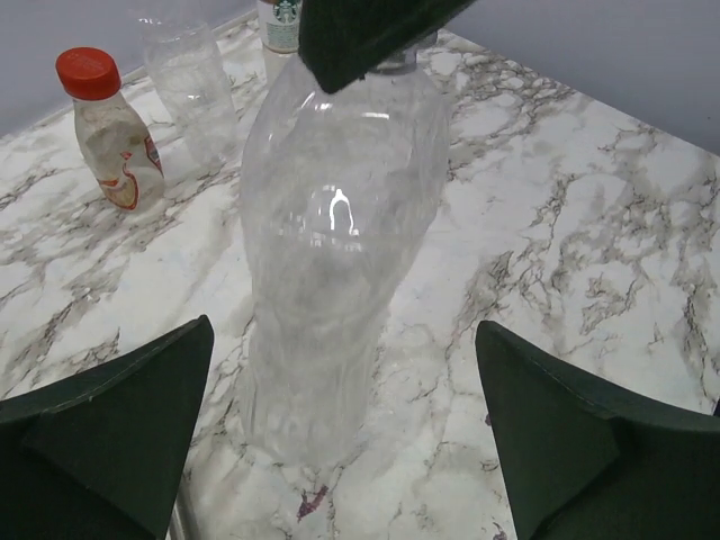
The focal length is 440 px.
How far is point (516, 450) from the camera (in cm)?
11.2
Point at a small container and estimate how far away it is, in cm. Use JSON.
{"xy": [116, 143], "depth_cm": 38.1}
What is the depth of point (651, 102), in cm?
57.4
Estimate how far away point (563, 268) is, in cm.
42.7
